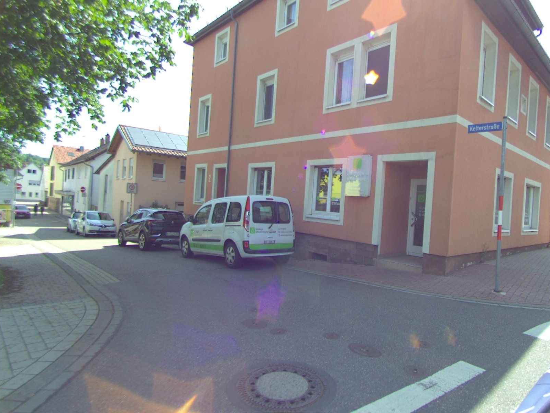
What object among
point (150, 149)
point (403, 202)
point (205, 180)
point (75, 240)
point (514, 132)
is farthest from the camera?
point (150, 149)

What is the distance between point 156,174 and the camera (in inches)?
943

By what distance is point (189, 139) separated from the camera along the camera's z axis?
15105 millimetres

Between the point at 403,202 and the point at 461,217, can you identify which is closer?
the point at 461,217

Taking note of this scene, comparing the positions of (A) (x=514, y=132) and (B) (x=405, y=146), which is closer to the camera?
(B) (x=405, y=146)

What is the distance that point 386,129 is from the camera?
7.48m

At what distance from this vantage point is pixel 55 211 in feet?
174

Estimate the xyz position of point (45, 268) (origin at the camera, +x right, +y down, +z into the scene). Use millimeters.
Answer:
(-5594, 1459, 8514)

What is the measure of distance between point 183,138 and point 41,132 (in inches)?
276

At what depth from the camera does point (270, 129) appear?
10.7 metres

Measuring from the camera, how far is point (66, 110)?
908 cm

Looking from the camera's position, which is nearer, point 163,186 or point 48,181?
point 163,186

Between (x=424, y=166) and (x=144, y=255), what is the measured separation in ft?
29.5

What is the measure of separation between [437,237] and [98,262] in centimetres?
865

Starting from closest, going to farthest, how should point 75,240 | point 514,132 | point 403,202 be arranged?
1. point 403,202
2. point 514,132
3. point 75,240

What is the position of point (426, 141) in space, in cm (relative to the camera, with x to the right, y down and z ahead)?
(305, -126, 678)

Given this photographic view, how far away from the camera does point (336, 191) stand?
8343 mm

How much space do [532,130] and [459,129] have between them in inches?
221

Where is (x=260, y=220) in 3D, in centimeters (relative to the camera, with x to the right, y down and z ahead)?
(-35, 31, 824)

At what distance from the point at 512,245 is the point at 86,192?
1470 inches

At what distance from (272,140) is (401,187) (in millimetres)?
4111

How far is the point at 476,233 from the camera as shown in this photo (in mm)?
7809

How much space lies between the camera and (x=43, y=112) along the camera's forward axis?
811 cm
